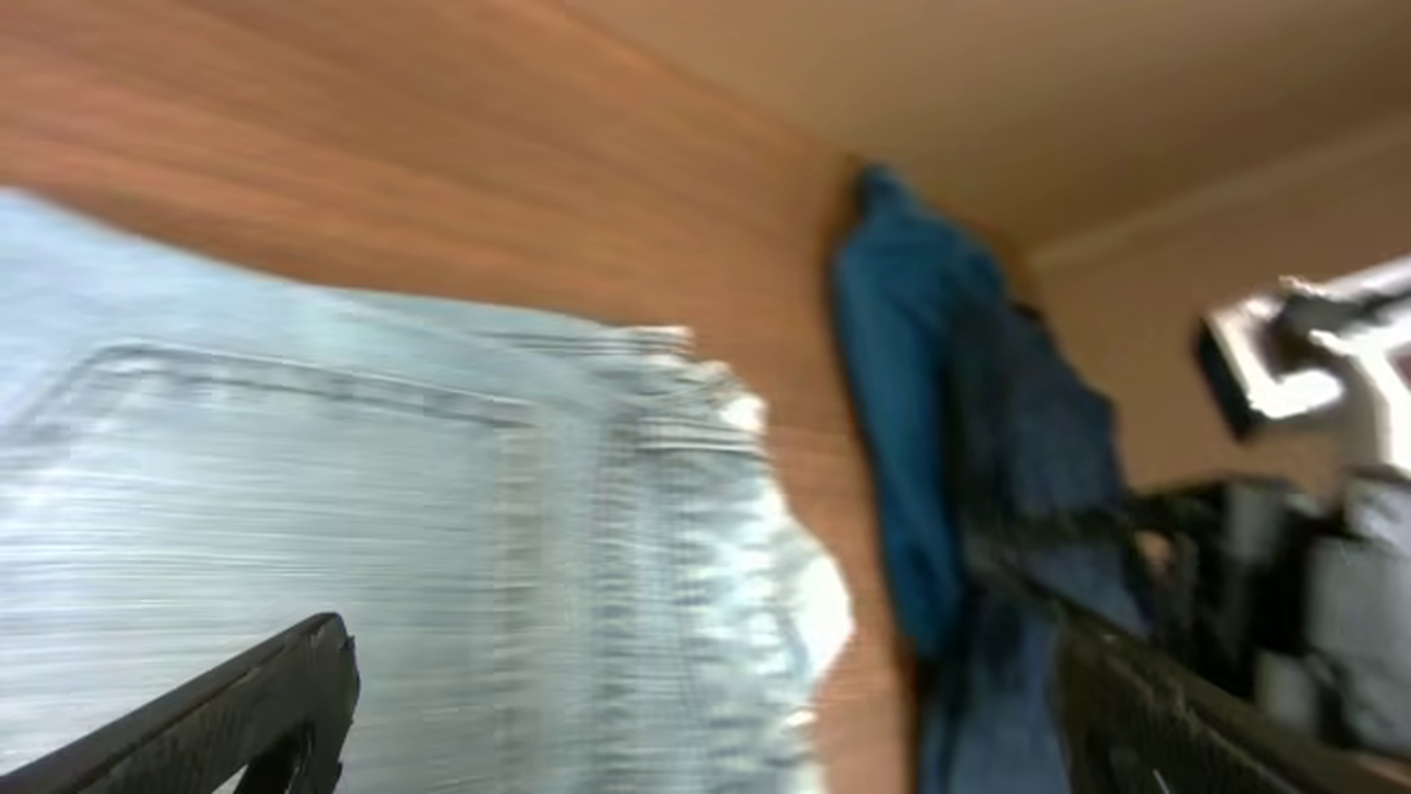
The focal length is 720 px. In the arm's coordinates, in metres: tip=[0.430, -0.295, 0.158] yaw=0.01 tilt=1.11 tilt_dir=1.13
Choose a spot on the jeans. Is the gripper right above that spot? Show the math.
Jeans: pixel (464, 473)
Spot straight below the gripper: (324, 712)
Gap right in the image ≈ 0.029 m
Gap up in the image ≈ 0.084 m
Image right, in the arm's axes = (cos(yaw), sin(yaw)) = (cos(0.01), sin(0.01)) = (1.000, 0.010)
Image up, in the arm's axes = (-sin(yaw), cos(yaw)) = (-0.010, 1.000)
Move = gap right · image right + gap up · image up = 0.029 · (1.000, 0.010) + 0.084 · (-0.010, 1.000) = (0.028, 0.084) m
Goal = tip + move = (0.430, -0.295) + (0.028, 0.084) = (0.458, -0.211) m
Distance to move = √(0.028² + 0.084²) = 0.089 m
Lined up (within 0.02 m)? 0.089 ≥ 0.02, so no
